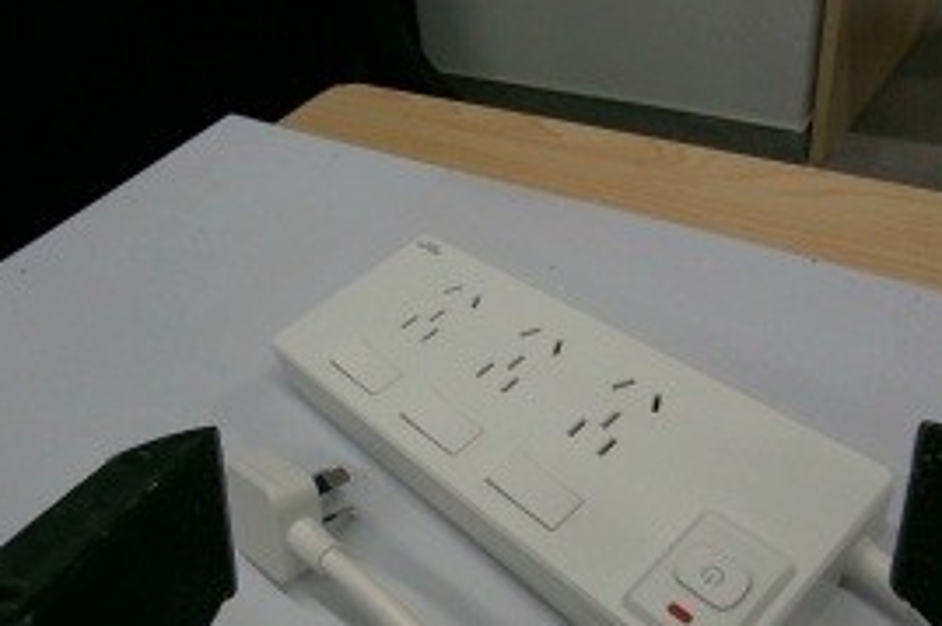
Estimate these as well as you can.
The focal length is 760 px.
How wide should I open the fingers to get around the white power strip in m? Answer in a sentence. The width across the white power strip works out to 0.087 m.
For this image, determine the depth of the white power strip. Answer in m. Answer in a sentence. The camera's distance to the white power strip comes out to 0.216 m.
